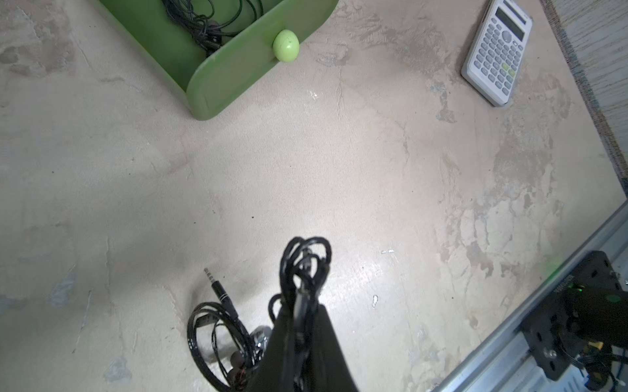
The distance from the camera to the calculator near <497, 51> comes out to 12.8 inches.
The distance from the camera to the jack plug near <219, 293> comes out to 7.3 inches.
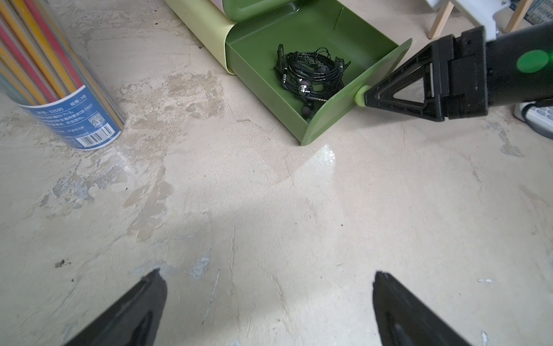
The distance from the camera to the point at <194, 17> comes out to 10.8 inches.
The distance from the camera to the point at <12, 4> comes out to 5.1 inches.
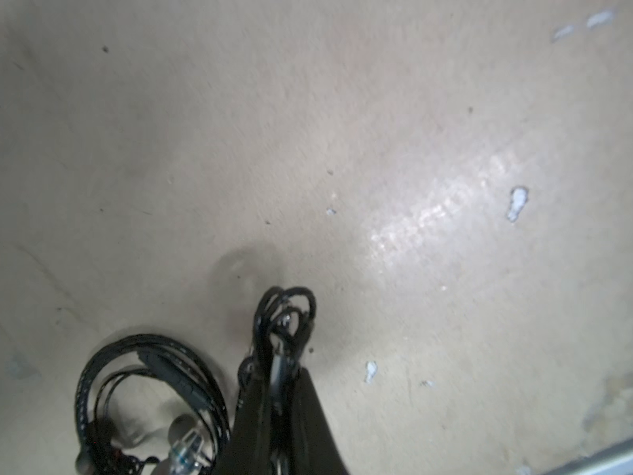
The distance from the camera to the point at <383, 336> comes out to 4.3 inches.
The distance from the camera to the black coil near <146, 391> comes out to 4.5 inches.
